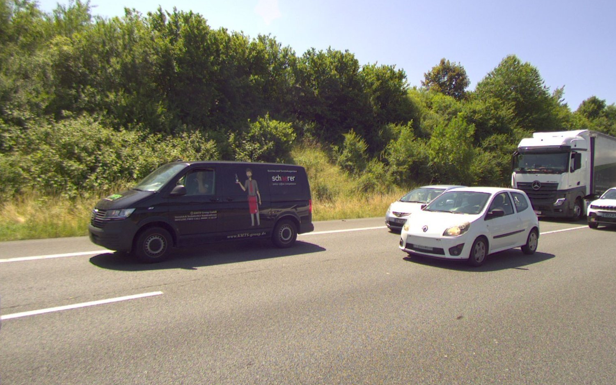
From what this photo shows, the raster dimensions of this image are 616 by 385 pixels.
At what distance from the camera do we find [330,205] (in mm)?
20039

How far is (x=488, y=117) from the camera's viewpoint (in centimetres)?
3839

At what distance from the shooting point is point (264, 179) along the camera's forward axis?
9.13 meters

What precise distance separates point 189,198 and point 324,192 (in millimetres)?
14199

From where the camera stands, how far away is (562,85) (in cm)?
5126

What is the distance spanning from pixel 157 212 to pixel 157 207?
0.09 meters

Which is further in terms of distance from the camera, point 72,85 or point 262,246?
point 72,85

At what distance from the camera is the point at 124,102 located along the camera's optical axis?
65.6ft

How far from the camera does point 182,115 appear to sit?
23.9 meters

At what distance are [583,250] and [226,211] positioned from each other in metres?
8.28

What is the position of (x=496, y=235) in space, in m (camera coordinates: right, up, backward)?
(3.70, -0.81, -7.93)

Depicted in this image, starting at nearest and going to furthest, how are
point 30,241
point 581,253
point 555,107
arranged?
point 581,253 < point 30,241 < point 555,107

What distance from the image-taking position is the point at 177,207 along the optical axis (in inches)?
306

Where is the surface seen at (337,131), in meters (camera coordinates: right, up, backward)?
(2.26, 4.42, -30.79)

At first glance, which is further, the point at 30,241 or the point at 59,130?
the point at 59,130

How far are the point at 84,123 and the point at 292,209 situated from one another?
13.5m

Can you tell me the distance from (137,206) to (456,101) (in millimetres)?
34545

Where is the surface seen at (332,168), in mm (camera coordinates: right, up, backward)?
(1522, 1478, -25603)

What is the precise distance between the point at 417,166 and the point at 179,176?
25.0 meters

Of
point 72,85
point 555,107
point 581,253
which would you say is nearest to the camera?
point 581,253

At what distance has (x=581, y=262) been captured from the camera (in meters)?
8.05

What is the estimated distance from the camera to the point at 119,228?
7266mm

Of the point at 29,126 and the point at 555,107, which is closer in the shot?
the point at 29,126
